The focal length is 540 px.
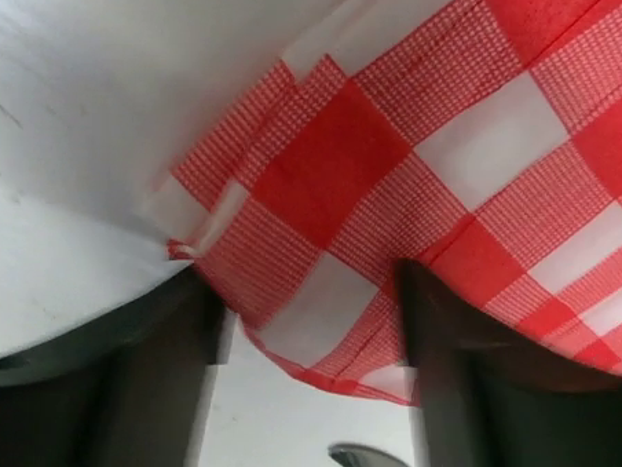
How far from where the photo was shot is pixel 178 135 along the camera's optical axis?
4.75 inches

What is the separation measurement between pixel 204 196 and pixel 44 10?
0.165 feet

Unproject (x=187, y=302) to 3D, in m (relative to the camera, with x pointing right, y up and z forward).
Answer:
(-0.025, -0.014, 0.111)

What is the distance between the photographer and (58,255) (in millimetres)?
139

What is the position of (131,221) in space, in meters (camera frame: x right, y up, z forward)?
(-0.044, 0.003, 0.135)

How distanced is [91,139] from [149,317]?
4.4 centimetres

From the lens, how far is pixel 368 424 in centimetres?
23.8

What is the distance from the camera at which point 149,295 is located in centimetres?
11.3

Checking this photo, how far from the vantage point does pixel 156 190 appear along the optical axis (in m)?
0.130

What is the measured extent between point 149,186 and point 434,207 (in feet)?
0.232

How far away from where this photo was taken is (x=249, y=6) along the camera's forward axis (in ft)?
0.340

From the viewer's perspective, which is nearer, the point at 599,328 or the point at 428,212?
the point at 428,212

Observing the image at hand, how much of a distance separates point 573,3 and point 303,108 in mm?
61

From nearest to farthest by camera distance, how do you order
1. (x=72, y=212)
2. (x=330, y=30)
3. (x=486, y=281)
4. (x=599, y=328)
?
1. (x=330, y=30)
2. (x=72, y=212)
3. (x=486, y=281)
4. (x=599, y=328)

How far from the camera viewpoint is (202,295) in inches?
4.80

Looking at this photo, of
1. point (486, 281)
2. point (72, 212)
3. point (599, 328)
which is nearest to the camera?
point (72, 212)

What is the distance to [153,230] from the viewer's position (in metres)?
0.139

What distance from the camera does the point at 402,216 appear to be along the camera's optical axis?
5.45 inches

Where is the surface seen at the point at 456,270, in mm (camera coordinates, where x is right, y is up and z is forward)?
(42, -11, 155)

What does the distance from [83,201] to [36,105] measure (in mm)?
26

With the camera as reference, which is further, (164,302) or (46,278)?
(46,278)

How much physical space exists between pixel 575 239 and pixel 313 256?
79 millimetres

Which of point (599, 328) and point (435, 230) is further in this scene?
point (599, 328)
